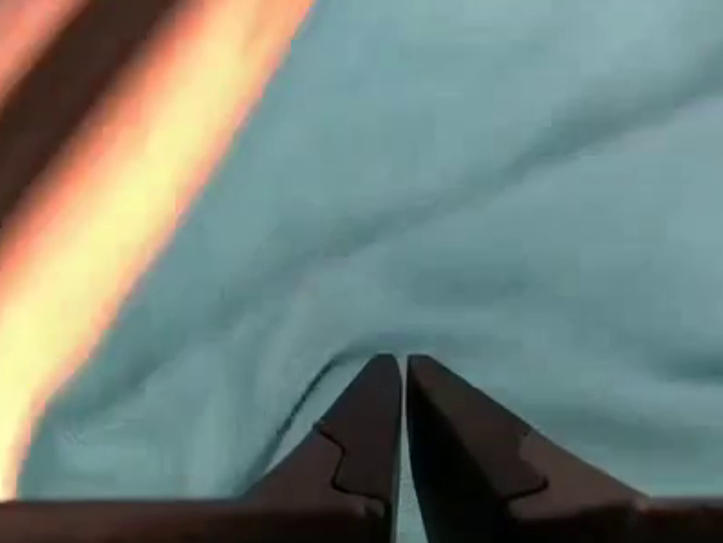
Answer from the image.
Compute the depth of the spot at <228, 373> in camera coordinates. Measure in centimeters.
The depth of the spot at <228, 373> is 17.1 cm.

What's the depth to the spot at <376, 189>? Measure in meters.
The z-distance from the camera to the spot at <376, 189> is 0.179 m.

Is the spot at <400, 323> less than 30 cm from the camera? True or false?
true

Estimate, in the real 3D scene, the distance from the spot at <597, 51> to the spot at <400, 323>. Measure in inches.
The spot at <597, 51> and the spot at <400, 323> sit about 4.2 in from each other.

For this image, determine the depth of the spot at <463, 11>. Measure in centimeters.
From the lens, the spot at <463, 11> is about 18.7 cm away.

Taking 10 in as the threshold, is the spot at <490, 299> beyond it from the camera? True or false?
false

